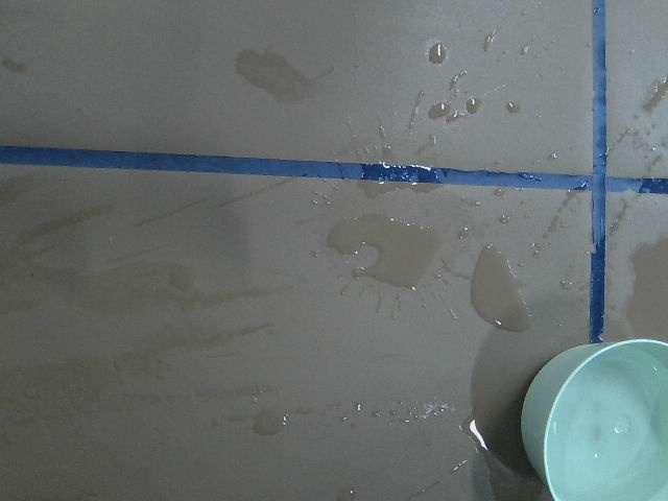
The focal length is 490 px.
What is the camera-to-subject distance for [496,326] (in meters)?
0.311

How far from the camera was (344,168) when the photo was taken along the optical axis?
0.294 metres

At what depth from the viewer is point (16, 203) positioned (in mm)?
264

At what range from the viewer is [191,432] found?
0.280 metres

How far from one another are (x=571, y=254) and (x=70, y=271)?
1.006 feet

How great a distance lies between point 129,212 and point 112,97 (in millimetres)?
65

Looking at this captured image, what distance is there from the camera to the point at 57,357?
0.877 ft

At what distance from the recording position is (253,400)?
28.5cm

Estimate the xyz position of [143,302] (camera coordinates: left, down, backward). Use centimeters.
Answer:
(10.8, 2.8, -27.5)

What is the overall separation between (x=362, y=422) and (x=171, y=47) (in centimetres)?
24.7

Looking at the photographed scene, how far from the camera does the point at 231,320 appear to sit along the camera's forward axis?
28.3 cm

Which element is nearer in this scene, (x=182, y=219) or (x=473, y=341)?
(x=182, y=219)

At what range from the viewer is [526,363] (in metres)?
0.315

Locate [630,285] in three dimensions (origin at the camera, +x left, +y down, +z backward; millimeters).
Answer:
(-200, 22, -327)

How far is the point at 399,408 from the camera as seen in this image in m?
0.300

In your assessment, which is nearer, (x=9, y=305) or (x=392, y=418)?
(x=9, y=305)

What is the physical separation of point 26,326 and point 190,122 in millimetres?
144

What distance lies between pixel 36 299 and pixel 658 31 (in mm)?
429

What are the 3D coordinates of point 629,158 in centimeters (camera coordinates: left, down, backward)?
(-19.9, -6.4, -32.7)

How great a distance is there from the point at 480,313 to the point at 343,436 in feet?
0.376

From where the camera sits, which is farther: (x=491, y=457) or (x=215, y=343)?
(x=491, y=457)
